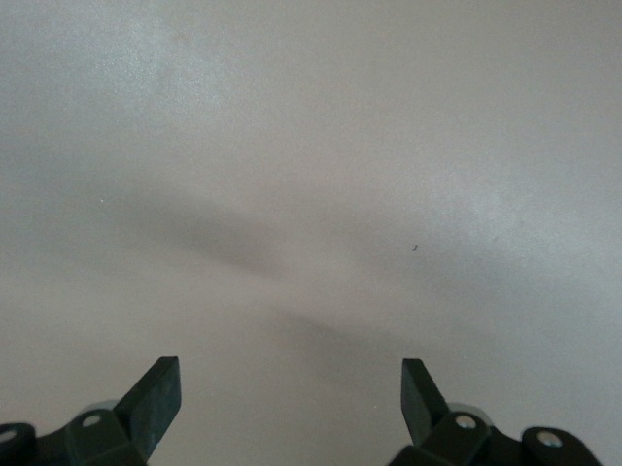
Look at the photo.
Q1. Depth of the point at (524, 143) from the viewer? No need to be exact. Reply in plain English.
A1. The distance from the camera to the point at (524, 143) is 0.24 metres.

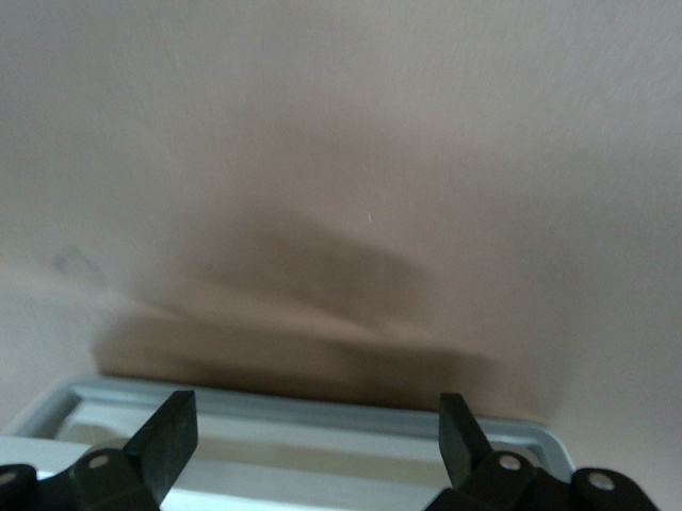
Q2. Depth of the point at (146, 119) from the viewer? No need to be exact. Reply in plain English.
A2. The distance from the camera to the point at (146, 119) is 0.17 metres.

